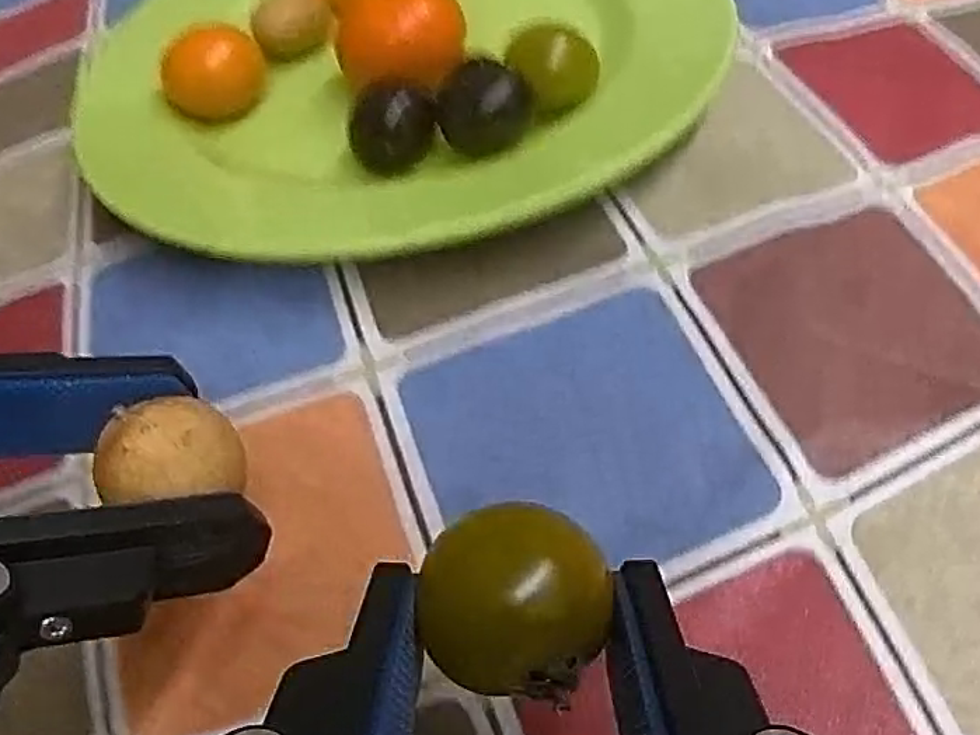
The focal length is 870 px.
Pushing it away from the image centre, which direction does the green plate at column 262, row 188 go: left or right?
Left
If this image were split down the middle into two tiles, which tile would lack the part of the green plate at column 262, row 188, left or right?
Right
